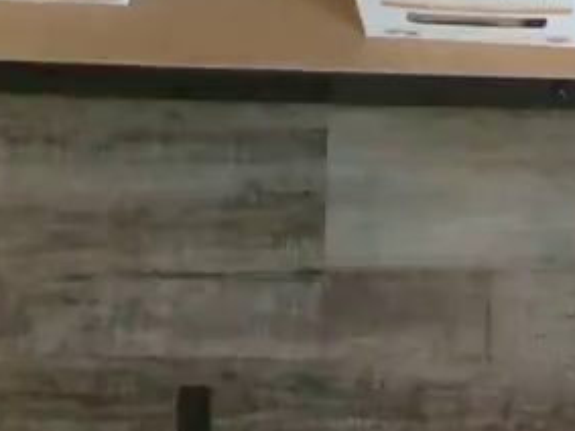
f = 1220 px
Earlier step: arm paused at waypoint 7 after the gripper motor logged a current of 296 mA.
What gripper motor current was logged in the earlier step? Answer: 296 mA
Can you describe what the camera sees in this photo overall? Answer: The view is mostly weathered-looking grey-brown planks. Along the top runs a tan wooden edge with a dark strip beneath it, and a white item with a dark, slender pen-like shape on it sits at the upper right. A small dark shape pokes in at the bottom edge.
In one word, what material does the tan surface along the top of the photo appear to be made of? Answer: Wood
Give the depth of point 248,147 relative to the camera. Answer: 73.1 cm.
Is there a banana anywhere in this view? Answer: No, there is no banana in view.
